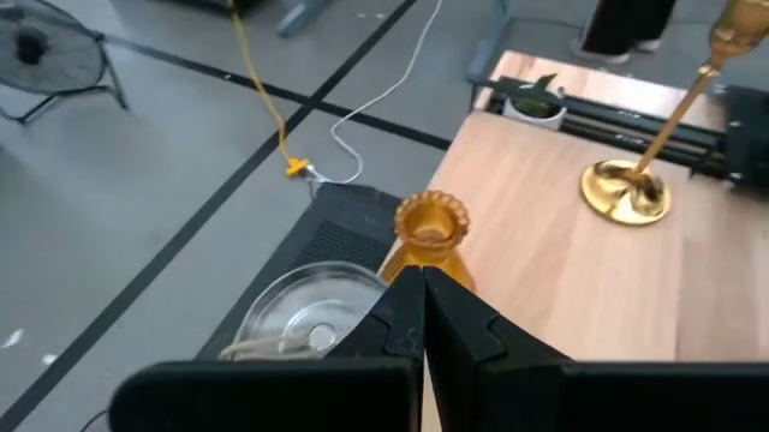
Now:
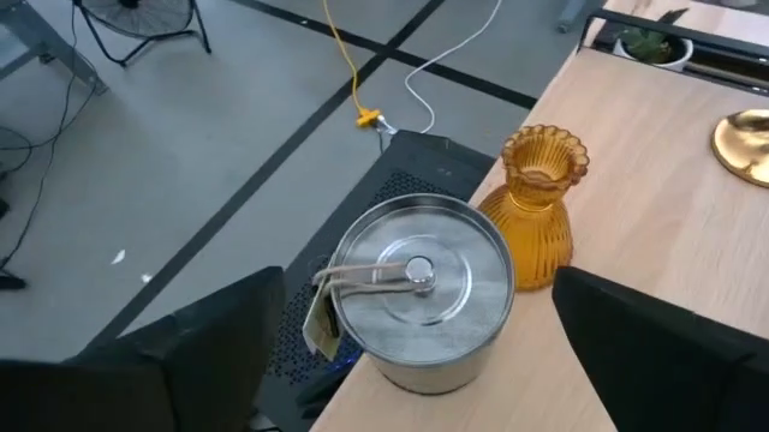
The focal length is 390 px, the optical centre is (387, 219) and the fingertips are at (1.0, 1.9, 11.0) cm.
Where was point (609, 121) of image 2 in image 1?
[500, 175]
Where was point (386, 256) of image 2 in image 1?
[292, 325]
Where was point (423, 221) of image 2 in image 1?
[327, 286]
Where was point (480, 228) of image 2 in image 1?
[379, 289]
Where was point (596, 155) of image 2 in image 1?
[490, 206]
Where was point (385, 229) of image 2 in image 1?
[290, 299]
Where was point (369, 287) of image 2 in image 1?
[276, 357]
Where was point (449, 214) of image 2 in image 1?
[351, 278]
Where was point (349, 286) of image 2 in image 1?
[255, 359]
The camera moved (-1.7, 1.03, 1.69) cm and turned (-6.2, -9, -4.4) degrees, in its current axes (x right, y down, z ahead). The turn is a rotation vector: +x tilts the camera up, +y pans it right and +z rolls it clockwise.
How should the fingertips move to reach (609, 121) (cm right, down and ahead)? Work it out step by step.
In image 1: (500, 175)
Lens distortion: small, but there's too little parallax to triangulate reliably
Estimated depth ≈ 29.3 cm
Right of the camera ≈ 16.9 cm
Down from the camera ≈ -7.5 cm
Offset = (right, down, depth) - fingertips = (16.9, -7.5, 29.3) - (1.0, 1.9, 11.0) = (15.9, -9.4, 18.3) cm
Between the fingers? no
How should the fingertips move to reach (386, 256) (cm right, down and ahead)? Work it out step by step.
In image 1: (292, 325)
Lens distortion: small
Corrected for the turn = (292, 325) rotated by (6.2, 9, 4.4) degrees = (351, 274)
Shift in x = 351 - 386 = -35 px
Pixels from centre = 351 - 387 = -36 px
Depth = (focal length × move right - pixels from centre × move ahead) / shift = (390 × (-1.7) - (-36) × 1.69) / (-35) = (-663 - (-60.84)) / (-35) = -602.16 / (-35) = 17.2 cm
Right of the camera = (x - centre x) × depth / focal length = (386 - 387) × 17.2 / 390 = 0.0 cm
Down from the camera = (y - centre y) × depth / focal length = (256 - 219) × 17.2 / 390 = 1.6 cm
Offset = (right, down, depth) - fingertips = (0.0, 1.6, 17.2) - (1.0, 1.9, 11.0) = (-1.0, -0.3, 6.2) cm
Between the fingers? no
